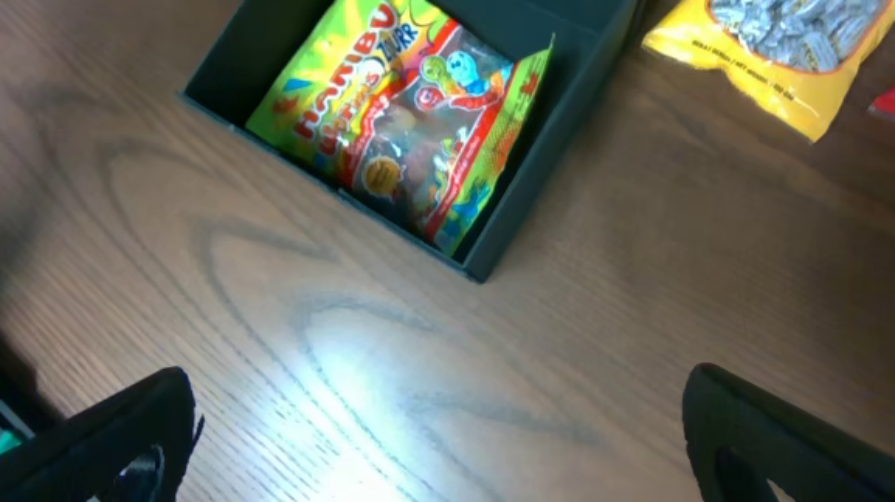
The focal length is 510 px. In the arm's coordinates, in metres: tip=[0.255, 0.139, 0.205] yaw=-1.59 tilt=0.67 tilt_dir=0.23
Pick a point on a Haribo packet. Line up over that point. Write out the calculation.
Haribo packet: pixel (396, 104)
Going straight down, the gripper lands at: (500, 354)
Gap right in the picture ≈ -0.060 m
Gap up in the picture ≈ 0.154 m
Picture right, in the arm's axes = (cos(yaw), sin(yaw)) = (cos(-1.59), sin(-1.59)) = (-0.019, -1.000)
Picture up, in the arm's axes = (-sin(yaw), cos(yaw)) = (1.000, -0.019)
Move = gap right × picture right + gap up × picture up = -0.060 × (-0.019, -1.000) + 0.154 × (1.000, -0.019) = (0.155, 0.057) m
Goal = tip + move = (0.255, 0.139) + (0.155, 0.057) = (0.410, 0.196) m
Length of the move = √(0.155² + 0.057²) = 0.165 m
Lined up to begin with (within 0.02 m)? 0.165 ≥ 0.02, so no
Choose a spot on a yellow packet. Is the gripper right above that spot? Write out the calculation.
Yellow packet: pixel (785, 16)
Going straight down, the gripper lands at: (500, 354)
Gap right in the picture ≈ 0.166 m
Gap up in the picture ≈ 0.187 m
Picture right, in the arm's axes = (cos(yaw), sin(yaw)) = (cos(-1.59), sin(-1.59)) = (-0.019, -1.000)
Picture up, in the arm's axes = (-sin(yaw), cos(yaw)) = (1.000, -0.019)
Move = gap right × picture right + gap up × picture up = 0.166 × (-0.019, -1.000) + 0.187 × (1.000, -0.019) = (0.184, -0.170) m
Goal = tip + move = (0.255, 0.139) + (0.184, -0.170) = (0.439, -0.031) m
Length of the move = √(0.184² + (-0.170)²) = 0.251 m
Lined up (within 0.02 m)? 0.251 ≥ 0.02, so no
